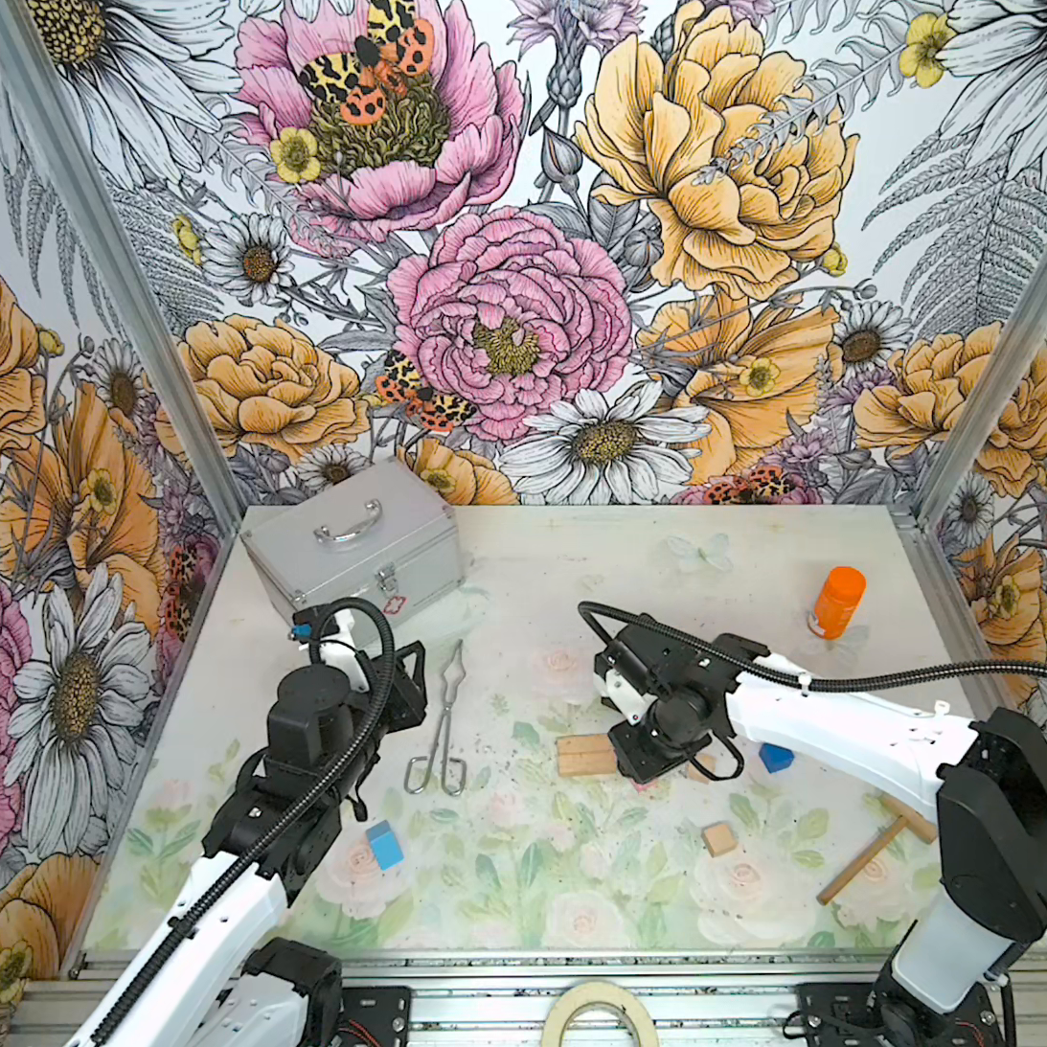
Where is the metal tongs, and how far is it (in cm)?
(453, 767), 93.2 cm
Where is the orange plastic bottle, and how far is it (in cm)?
(845, 587), 101.5 cm
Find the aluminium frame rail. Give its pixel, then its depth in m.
(402, 1015), 0.752 m
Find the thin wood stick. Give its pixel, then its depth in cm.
(858, 862), 85.9 cm
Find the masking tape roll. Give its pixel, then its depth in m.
(611, 991), 0.748 m
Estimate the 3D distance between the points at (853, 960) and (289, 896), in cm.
63.6
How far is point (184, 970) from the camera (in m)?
0.469
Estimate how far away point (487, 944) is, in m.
0.808
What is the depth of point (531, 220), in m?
0.902
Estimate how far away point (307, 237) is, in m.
0.909
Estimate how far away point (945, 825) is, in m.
0.470
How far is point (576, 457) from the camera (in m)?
1.181
